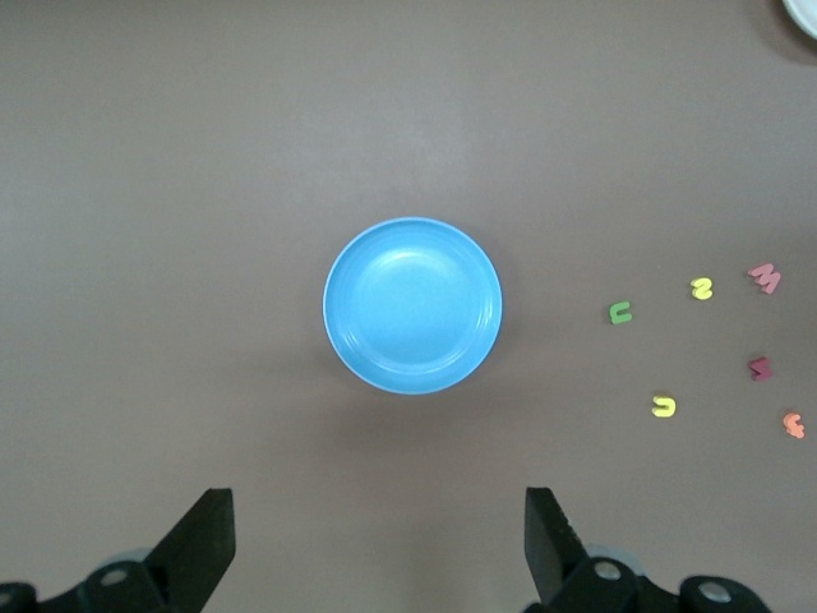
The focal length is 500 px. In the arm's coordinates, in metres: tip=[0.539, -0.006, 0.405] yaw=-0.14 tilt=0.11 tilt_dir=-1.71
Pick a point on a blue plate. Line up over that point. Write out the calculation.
Blue plate: pixel (412, 294)
Where the gripper would land: (403, 296)
Gap right in the picture ≈ 0.011 m
Gap up in the picture ≈ 0.003 m
Picture right, in the arm's axes = (cos(yaw), sin(yaw)) = (cos(-0.14), sin(-0.14)) = (0.990, -0.140)
Picture up, in the arm's axes = (-sin(yaw), cos(yaw)) = (0.140, 0.990)
Move = gap right · picture right + gap up · picture up = 0.011 · (0.990, -0.140) + 0.003 · (0.140, 0.990) = (0.011, 0.001) m
Target = tip + move = (0.539, -0.006) + (0.011, 0.001) = (0.550, -0.005) m
Length of the move = √(0.011² + 0.001²) = 0.011 m
Lined up to begin with (within 0.02 m)? 0.011 < 0.02, so yes
